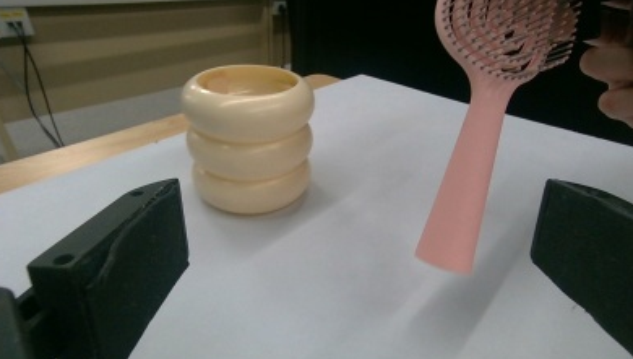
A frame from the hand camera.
How much distance separates the camera from the cup at (x=247, y=137), in centimetres? Leave out the unit. 25.0
What distance is the handle at (x=465, y=185) from the camera at, in centimetres? Leave out the unit. 18.8
Work out how far the spot at pixel (x=23, y=215) is from the spot at pixel (x=10, y=241). [centimetres] Leave out the unit. 3.1
So how far is the handle at (x=465, y=185) from the cup at (x=247, y=137), in centimetres? Leave out the unit. 14.7
In terms of distance to the camera, which is greater: the spot at pixel (x=469, y=44) or the spot at pixel (x=31, y=177)? spot at pixel (x=31, y=177)
Can you tell how far the spot at pixel (x=13, y=51) is from the camera, in centimetres? Leave out the unit. 115.0
depth of the spot at pixel (x=10, y=241)
[centimetres] Leave out the unit. 25.5
